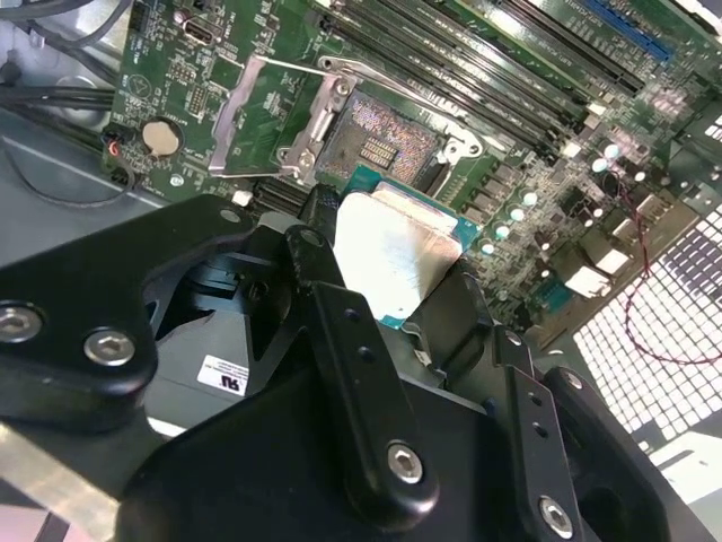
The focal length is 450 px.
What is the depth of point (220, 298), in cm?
10.1
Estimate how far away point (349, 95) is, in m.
0.236
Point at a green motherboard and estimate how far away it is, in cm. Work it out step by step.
Position in the image: (522, 112)
Endpoints: (129, 160), (674, 160)
Apparent size = 674 - 129 = 545 px
True size: about 31.9 cm
Depth = focal length * true size / apparent size = 450 * 31.9 / 545 = 26.3 cm
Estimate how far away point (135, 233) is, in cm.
8.3
